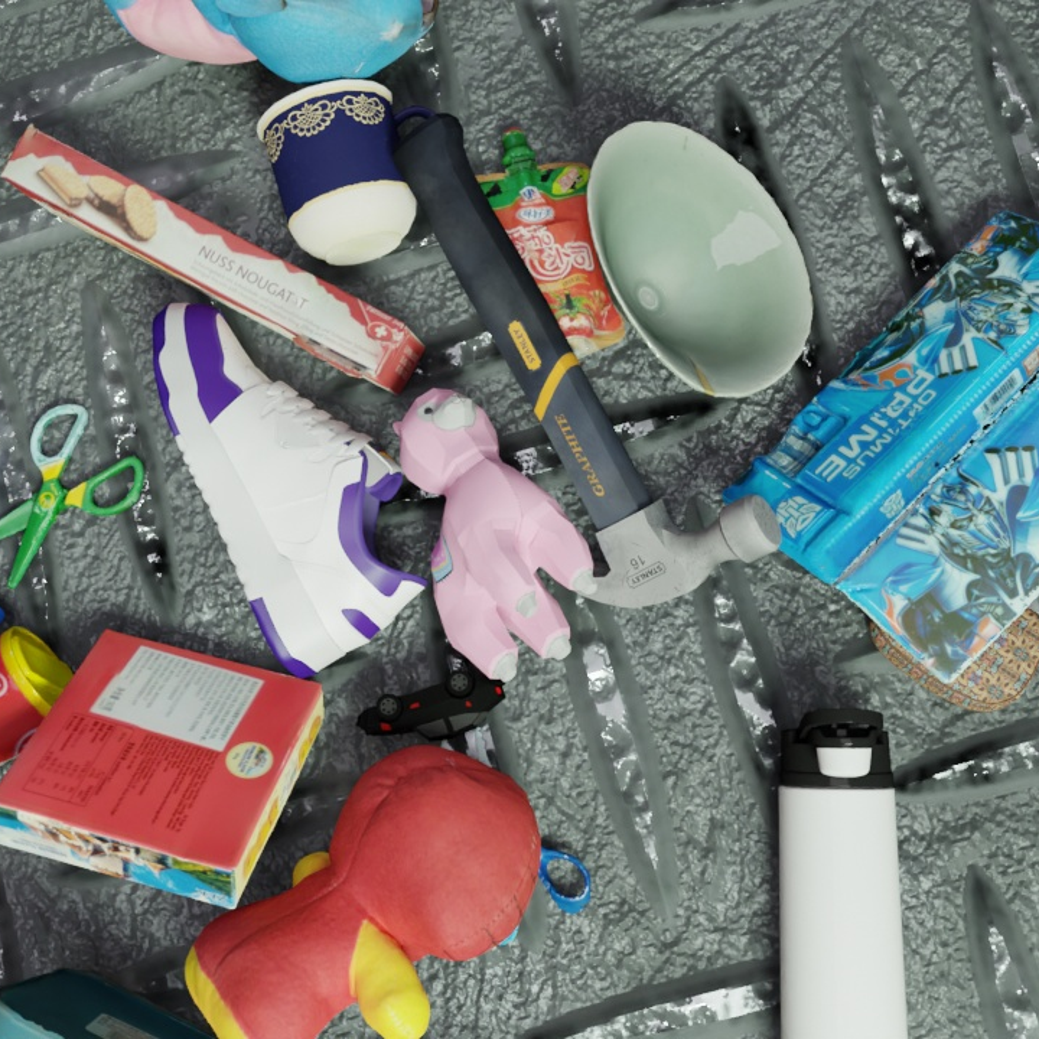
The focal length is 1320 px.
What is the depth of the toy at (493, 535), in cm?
76.8
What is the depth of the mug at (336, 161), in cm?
81.8
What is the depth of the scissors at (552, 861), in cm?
79.5
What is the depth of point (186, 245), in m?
0.801
